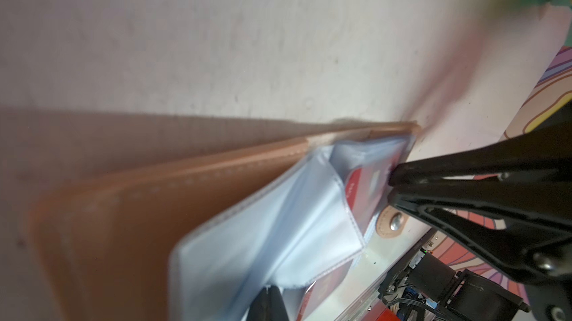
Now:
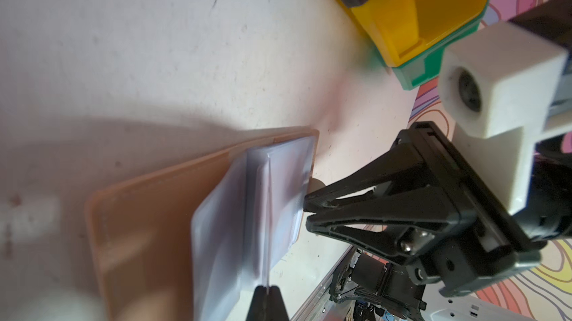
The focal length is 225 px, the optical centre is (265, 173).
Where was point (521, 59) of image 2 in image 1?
out of view
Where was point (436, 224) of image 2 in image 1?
out of view
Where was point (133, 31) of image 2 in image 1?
out of view
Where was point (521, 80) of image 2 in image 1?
out of view
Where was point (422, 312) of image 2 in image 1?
out of view
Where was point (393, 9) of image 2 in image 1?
out of view
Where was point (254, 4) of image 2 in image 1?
out of view
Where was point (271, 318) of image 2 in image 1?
on the gripper
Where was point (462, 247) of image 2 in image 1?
out of view
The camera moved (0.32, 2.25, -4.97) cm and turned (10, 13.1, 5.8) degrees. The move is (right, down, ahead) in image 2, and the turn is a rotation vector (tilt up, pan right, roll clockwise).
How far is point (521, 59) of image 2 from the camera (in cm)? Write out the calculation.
Same point in image 1: out of view, so can't triangulate
Depth by eye ~ 7.7 cm
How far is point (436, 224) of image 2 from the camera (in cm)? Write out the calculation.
Same point in image 1: out of view, so can't triangulate
Depth by eye ~ 12.8 cm
